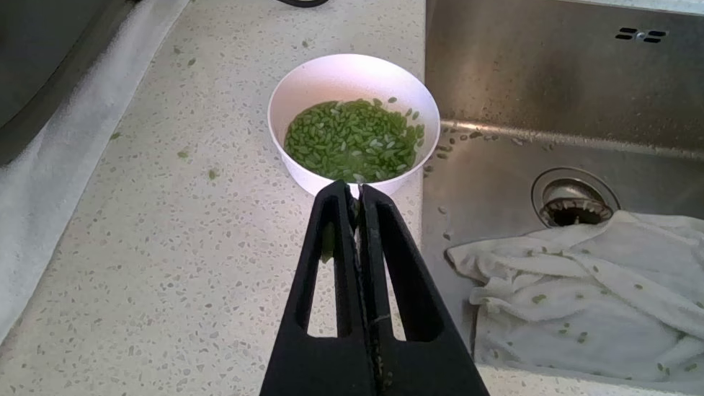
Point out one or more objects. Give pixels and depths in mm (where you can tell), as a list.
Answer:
- white rag (611, 296)
- small pale bowl (354, 122): 375 mm

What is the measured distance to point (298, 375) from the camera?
6.9 cm

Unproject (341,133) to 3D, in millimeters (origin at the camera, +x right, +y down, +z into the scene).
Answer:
(-9, -50, 369)

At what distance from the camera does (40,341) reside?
29.1 centimetres

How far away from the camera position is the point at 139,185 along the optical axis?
35.8cm

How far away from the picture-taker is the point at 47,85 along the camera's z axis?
0.28 meters

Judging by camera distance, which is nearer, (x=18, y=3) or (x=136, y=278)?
(x=18, y=3)

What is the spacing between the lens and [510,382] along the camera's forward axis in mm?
294

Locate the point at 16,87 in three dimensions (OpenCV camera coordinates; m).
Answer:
(-0.191, -0.063, 0.250)

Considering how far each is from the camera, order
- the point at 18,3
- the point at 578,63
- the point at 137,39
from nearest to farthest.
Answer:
the point at 18,3 < the point at 137,39 < the point at 578,63

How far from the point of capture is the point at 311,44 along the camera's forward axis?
0.45 m

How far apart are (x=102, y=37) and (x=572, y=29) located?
0.46 metres

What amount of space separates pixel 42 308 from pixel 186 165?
0.486ft

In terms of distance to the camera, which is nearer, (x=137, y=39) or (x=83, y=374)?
(x=83, y=374)

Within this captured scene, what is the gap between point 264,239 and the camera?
1.124ft

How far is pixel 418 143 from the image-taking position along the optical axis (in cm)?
35.6

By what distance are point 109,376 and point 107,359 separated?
0.037ft

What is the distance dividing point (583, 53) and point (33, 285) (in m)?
0.58
